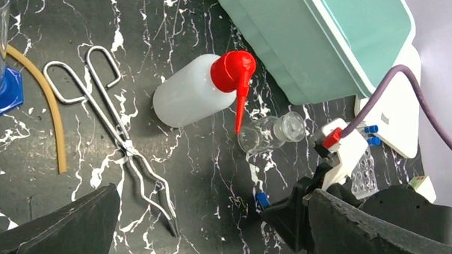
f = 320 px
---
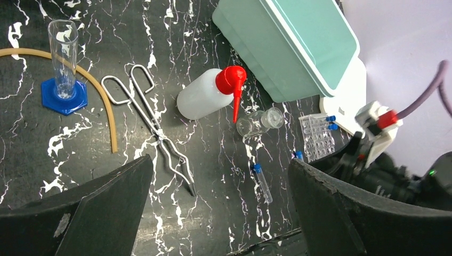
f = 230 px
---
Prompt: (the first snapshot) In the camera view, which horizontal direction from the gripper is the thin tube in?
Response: right

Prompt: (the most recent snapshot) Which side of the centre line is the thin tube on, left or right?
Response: left

